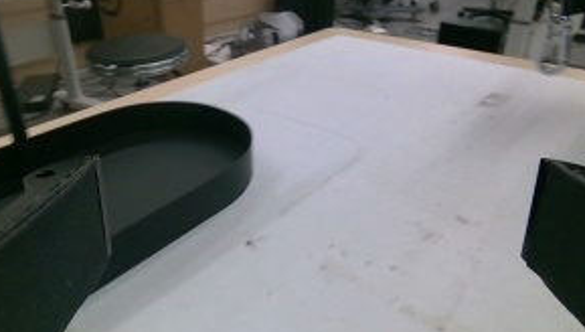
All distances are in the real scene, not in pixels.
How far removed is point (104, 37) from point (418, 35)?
213.0 cm

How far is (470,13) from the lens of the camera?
134.64 inches

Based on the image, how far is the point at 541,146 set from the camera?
40.6 centimetres

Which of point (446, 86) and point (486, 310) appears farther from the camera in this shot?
point (446, 86)

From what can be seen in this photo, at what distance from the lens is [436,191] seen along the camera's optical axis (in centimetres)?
34.0

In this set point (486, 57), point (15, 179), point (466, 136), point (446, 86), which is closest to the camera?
point (15, 179)

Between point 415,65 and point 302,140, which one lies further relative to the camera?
point 415,65

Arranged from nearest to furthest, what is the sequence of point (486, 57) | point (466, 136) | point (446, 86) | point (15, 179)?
point (15, 179)
point (466, 136)
point (446, 86)
point (486, 57)

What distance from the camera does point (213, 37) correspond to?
3.043 metres

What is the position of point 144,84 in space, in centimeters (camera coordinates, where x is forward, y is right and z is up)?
(138.8, -47.8, 26.5)

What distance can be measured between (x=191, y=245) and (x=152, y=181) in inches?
3.41

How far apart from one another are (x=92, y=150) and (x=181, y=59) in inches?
40.26

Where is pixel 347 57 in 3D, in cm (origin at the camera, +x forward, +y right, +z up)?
(62.9, 7.8, 15.6)

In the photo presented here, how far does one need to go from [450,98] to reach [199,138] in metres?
0.286

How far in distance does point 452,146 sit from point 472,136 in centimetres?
3.2

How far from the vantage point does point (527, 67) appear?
1.972 feet

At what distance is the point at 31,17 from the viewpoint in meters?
1.757

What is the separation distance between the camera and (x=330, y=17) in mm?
1564

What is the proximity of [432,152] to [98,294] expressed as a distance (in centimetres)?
28.8

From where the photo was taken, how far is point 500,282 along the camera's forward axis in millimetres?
260

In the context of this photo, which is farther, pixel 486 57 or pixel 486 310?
pixel 486 57

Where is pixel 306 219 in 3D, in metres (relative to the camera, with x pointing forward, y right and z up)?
(0.306, 0.009, -0.037)

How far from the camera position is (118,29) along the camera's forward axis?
231.0 cm
